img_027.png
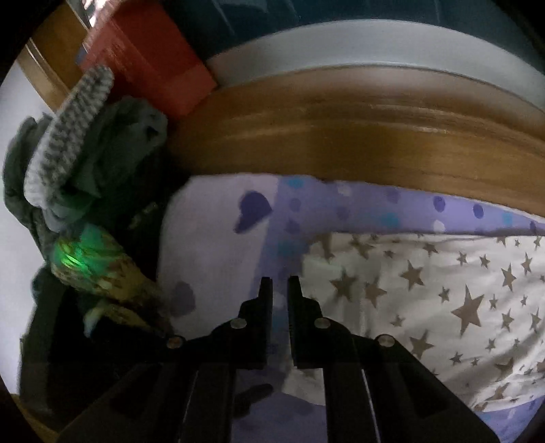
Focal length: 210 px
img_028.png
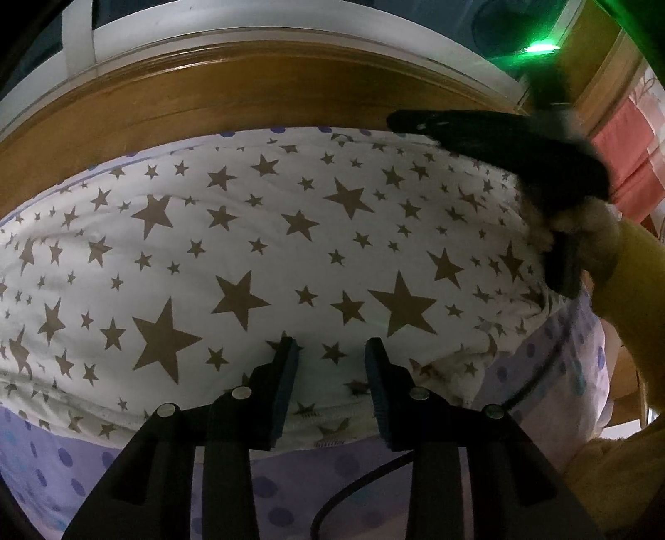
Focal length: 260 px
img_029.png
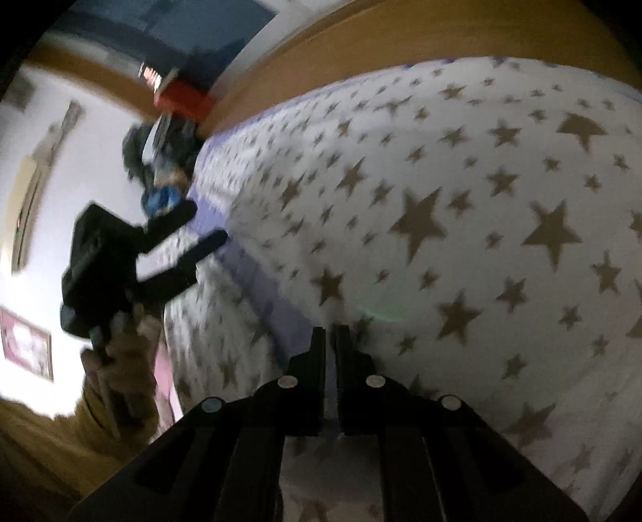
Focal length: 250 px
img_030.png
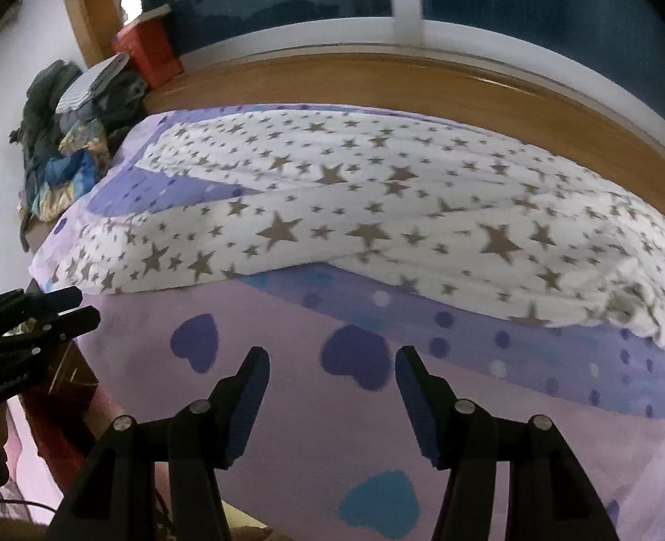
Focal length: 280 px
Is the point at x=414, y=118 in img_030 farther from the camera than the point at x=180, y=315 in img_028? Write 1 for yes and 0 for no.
1
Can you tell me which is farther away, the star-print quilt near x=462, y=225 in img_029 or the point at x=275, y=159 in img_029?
point at x=275, y=159 in img_029
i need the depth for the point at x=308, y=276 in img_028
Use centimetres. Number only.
14
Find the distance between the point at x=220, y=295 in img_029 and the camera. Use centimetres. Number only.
23
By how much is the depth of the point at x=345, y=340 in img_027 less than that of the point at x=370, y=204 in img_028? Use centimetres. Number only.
11
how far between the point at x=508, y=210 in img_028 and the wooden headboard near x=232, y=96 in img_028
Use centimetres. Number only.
29
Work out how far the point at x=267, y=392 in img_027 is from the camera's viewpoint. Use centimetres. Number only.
11
